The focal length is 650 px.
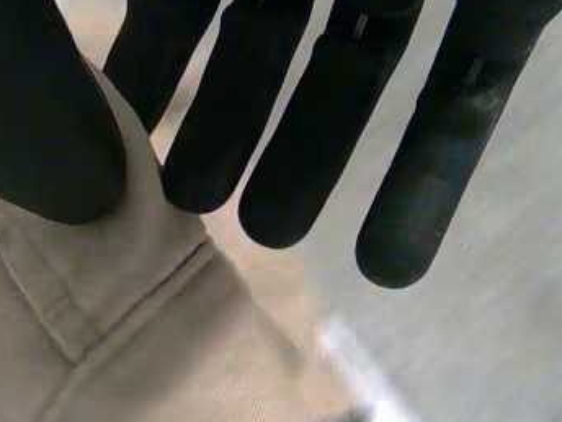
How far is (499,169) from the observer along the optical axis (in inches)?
22.41

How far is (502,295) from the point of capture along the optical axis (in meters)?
0.568

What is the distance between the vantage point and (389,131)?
58.5cm

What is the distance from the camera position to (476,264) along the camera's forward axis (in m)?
0.573
